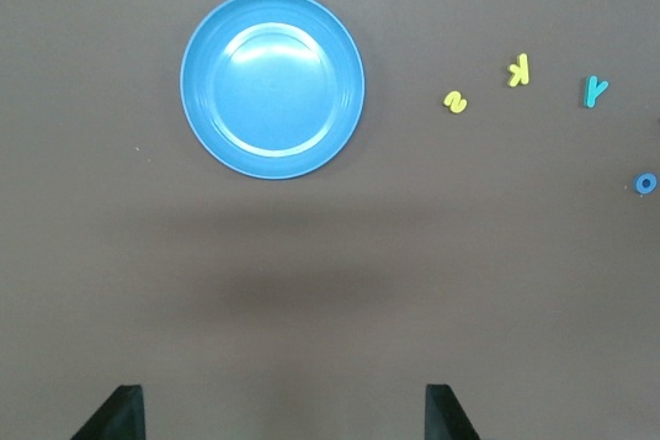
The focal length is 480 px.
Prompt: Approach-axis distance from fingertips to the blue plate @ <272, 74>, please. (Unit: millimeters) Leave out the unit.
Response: 378

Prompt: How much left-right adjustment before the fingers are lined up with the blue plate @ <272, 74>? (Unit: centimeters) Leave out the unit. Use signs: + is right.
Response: -3.9

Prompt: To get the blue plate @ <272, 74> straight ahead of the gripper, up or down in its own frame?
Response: up

